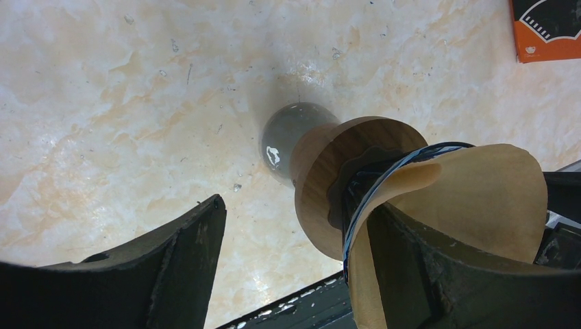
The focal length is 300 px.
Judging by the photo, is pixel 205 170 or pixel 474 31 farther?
pixel 474 31

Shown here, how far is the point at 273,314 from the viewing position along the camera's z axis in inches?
14.92

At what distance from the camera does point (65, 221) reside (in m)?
0.270

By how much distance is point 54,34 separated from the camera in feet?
0.750

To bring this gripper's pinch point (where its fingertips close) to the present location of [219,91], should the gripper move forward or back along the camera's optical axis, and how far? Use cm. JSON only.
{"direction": "forward", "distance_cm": 13.0}

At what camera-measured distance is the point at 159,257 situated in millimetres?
77

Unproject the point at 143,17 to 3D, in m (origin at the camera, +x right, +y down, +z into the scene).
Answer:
(-0.126, -0.122, 0.243)

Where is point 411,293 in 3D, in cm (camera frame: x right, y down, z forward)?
(3.6, 4.0, 9.1)

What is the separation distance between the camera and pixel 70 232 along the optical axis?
275 mm

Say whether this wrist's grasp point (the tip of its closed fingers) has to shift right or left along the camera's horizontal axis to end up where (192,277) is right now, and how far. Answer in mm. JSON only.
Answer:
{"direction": "left", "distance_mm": 35}

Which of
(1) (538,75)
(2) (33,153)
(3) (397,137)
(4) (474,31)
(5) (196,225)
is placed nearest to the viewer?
(5) (196,225)

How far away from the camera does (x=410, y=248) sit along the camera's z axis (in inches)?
3.62

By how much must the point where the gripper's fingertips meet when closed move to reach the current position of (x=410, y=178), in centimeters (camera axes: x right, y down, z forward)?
(4.6, -1.4, -3.1)

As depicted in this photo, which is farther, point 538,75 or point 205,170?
point 538,75

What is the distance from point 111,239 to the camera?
0.288m

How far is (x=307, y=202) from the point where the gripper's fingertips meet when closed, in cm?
2.8

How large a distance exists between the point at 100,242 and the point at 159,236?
0.250 m

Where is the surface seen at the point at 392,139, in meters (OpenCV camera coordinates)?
(0.059, -0.015, 0.180)

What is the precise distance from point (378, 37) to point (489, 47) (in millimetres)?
160

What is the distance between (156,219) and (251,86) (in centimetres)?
16.3

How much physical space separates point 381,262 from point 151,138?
0.236 metres

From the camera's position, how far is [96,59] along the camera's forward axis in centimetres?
24.2

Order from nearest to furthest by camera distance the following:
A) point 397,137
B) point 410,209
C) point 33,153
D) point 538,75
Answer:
point 410,209 → point 397,137 → point 33,153 → point 538,75

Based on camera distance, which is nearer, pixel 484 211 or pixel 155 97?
pixel 484 211

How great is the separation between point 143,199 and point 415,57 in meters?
0.327

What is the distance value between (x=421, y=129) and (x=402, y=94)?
54 mm

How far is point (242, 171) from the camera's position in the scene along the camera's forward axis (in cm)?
31.0
